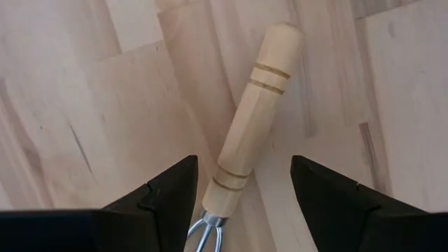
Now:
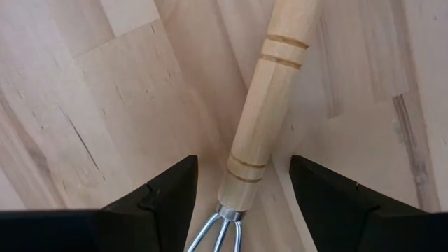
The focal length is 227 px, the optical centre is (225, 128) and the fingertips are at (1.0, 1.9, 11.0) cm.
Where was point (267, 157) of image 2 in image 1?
[250, 169]
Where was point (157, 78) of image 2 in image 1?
[156, 92]
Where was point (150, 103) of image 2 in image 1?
[147, 114]
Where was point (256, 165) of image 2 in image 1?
[239, 175]
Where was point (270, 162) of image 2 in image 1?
[252, 174]
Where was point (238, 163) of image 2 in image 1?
[223, 172]
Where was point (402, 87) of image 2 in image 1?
[367, 116]
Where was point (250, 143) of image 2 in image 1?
[236, 155]
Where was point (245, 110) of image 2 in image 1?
[233, 126]
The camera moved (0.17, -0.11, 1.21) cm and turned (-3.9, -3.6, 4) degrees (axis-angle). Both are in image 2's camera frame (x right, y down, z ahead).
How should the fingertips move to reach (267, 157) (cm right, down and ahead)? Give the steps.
In image 1: (250, 169)
Lens distortion: small
Corrected for the turn = (250, 169) rotated by (3.9, 3.6, -4) degrees = (267, 151)
Shift in y = 151 - 157 = -6 px, too small to triangulate
Depth by eye ~ 9.8 cm
Right of the camera = (x - centre x) * depth / focal length = (267 - 225) * 9.8 / 227 = 1.8 cm
Down from the camera = (y - centre y) * depth / focal length = (157 - 128) * 9.8 / 227 = 1.3 cm
From the fingertips = (right, down, depth) - fingertips = (1.8, 1.3, 9.8) - (1.0, 1.9, 11.0) = (0.8, -0.6, -1.2) cm
Between the fingers? maybe
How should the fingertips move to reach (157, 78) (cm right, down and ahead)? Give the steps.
In image 1: (156, 92)
Lens distortion: small
Corrected for the turn = (156, 92) rotated by (3.9, 3.6, -4) degrees = (168, 81)
Shift in x = 168 - 157 = 11 px
Pixels from centre = 168 - 225 = -57 px
Depth = (focal length * move right - pixels from centre * move ahead) / shift = (227 * 0.17 - (-57) * 1.21) / 11 = (38.59 - (-68.97)) / 11 = 107.56 / 11 = 9.8 cm
Right of the camera = (x - centre x) * depth / focal length = (157 - 225) * 9.8 / 227 = -2.9 cm
Down from the camera = (y - centre y) * depth / focal length = (78 - 128) * 9.8 / 227 = -2.2 cm
From the fingertips = (right, down, depth) - fingertips = (-2.9, -2.2, 9.8) - (1.0, 1.9, 11.0) = (-3.9, -4.1, -1.2) cm
Between the fingers? no
